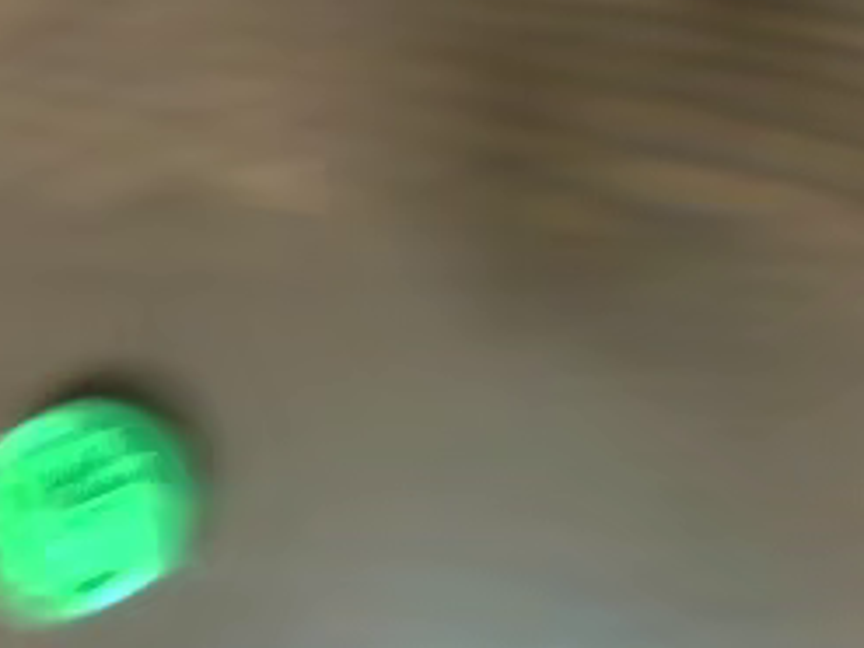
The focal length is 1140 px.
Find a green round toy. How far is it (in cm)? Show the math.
Location: (78, 492)
Edges: (28, 419), (119, 600)
Span in pixels = √((119 − 28)² + (600 − 419)²) = 203 px
Actual span ≈ 5.2 cm
Distance from the camera = focal length × actual span ÷ span in pixels = 1140 × 5.2 ÷ 203 = 29.2 cm
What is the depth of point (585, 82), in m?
0.32
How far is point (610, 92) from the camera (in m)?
0.32
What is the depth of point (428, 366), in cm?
31.1
